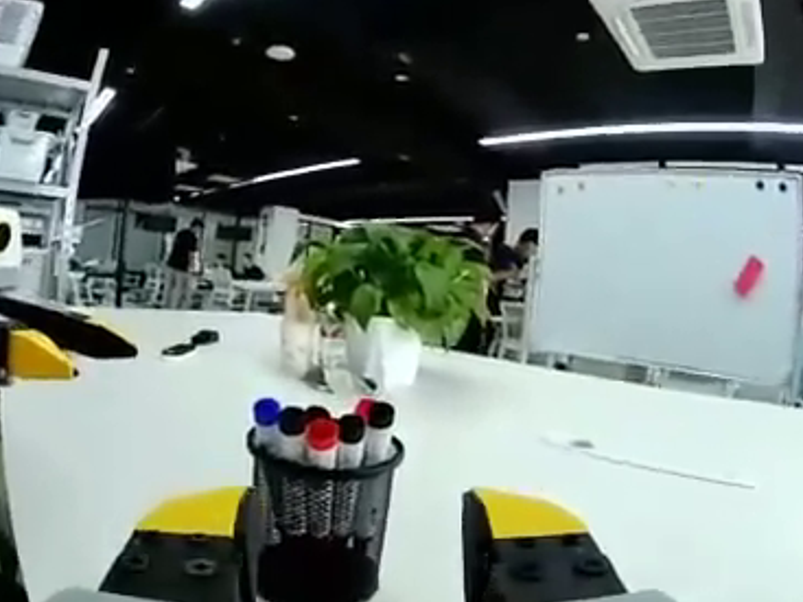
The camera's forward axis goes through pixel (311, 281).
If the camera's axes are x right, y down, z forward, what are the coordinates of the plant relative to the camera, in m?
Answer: [0.125, -0.014, 0.744]
